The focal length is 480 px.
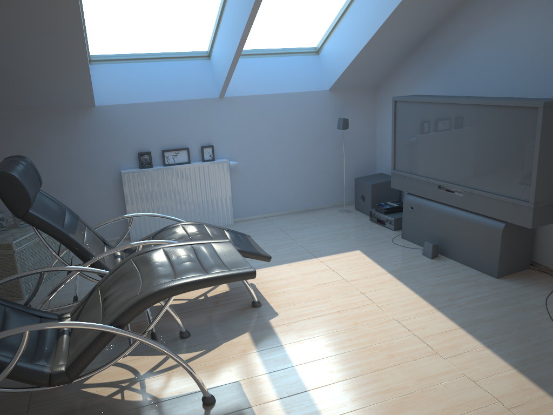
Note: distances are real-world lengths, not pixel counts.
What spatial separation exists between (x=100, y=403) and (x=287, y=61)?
4.42 meters

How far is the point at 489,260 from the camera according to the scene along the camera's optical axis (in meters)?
4.03

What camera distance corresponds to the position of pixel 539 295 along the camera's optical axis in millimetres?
3669

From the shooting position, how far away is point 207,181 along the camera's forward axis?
18.1 feet

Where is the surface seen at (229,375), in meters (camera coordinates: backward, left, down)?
(-2.89, 0.28, 1.01)

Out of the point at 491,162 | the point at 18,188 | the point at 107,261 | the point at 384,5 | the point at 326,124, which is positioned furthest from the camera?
the point at 326,124

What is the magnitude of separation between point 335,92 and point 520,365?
3960 millimetres

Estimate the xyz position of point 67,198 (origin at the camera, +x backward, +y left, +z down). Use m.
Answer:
(-5.15, 2.24, -0.10)

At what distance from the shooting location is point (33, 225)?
10.1ft

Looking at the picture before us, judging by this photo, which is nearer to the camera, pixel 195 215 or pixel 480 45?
pixel 480 45

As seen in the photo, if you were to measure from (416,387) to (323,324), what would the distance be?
0.87 metres

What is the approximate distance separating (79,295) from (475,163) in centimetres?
356

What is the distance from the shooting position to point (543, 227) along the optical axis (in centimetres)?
405

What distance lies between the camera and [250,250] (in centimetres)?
372

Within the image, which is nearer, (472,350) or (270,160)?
(472,350)

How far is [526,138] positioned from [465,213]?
0.88 meters

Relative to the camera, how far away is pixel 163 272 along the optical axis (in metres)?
2.72

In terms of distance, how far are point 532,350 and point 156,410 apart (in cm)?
229

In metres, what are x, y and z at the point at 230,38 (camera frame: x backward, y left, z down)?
(-4.67, 0.45, -1.65)

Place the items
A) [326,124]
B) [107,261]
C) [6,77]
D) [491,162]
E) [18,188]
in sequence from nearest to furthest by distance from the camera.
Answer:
[18,188]
[107,261]
[491,162]
[6,77]
[326,124]

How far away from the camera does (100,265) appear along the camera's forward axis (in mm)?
3294

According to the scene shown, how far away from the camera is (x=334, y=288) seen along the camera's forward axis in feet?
13.0

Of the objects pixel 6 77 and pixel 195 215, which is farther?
pixel 195 215
